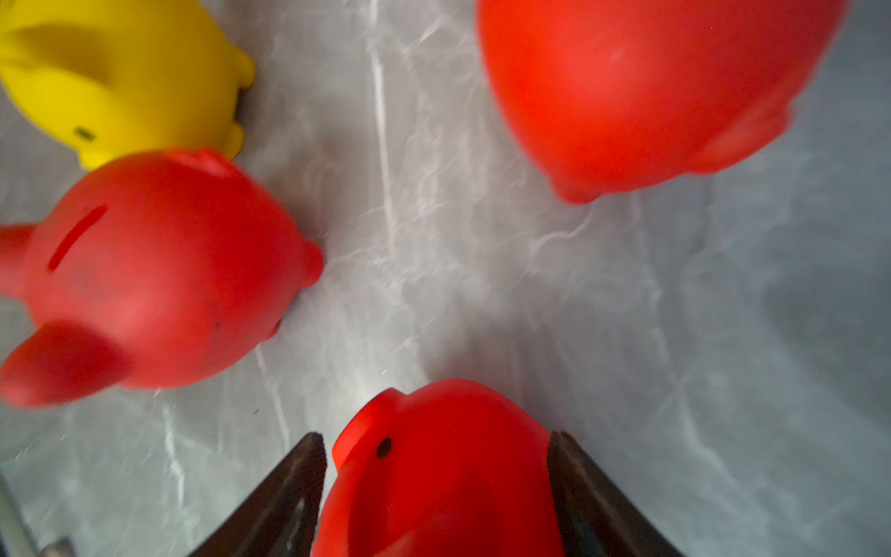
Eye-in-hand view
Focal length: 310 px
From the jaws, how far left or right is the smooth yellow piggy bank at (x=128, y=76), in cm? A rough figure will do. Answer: Looks like 16 centimetres left.
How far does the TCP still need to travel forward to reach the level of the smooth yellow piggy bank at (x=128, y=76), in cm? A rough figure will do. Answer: 12 centimetres in the pointing direction.
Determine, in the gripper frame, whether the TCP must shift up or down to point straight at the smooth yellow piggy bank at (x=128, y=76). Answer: Go up.
